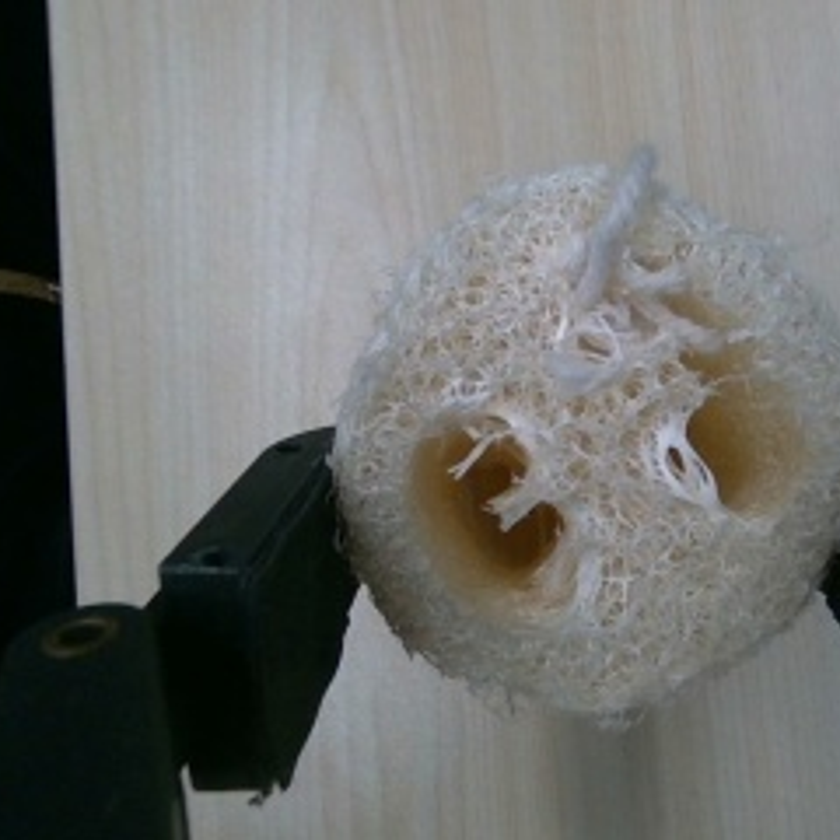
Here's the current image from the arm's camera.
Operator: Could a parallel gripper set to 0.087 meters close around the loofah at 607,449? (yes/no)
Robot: Yes.
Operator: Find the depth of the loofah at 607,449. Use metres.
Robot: 0.071 meters.
